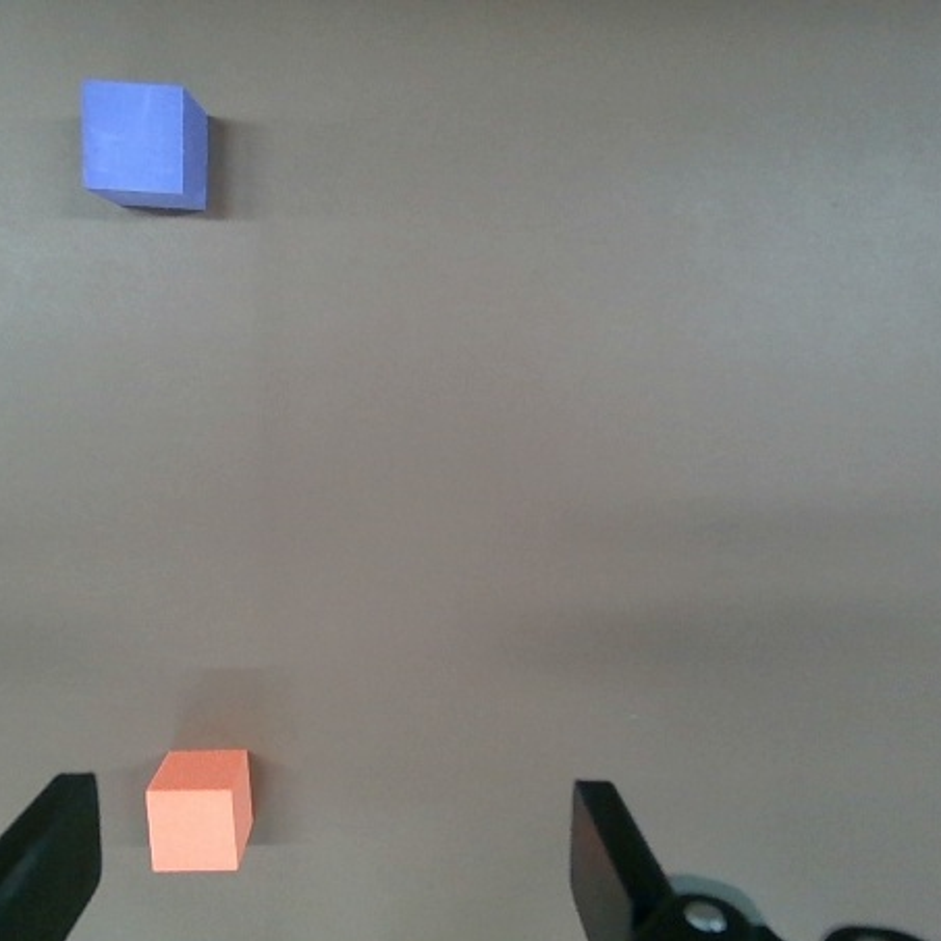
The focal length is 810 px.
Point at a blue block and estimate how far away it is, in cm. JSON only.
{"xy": [144, 129], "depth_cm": 46.7}
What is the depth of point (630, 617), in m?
0.59
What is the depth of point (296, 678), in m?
0.59
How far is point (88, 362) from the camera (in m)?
0.55
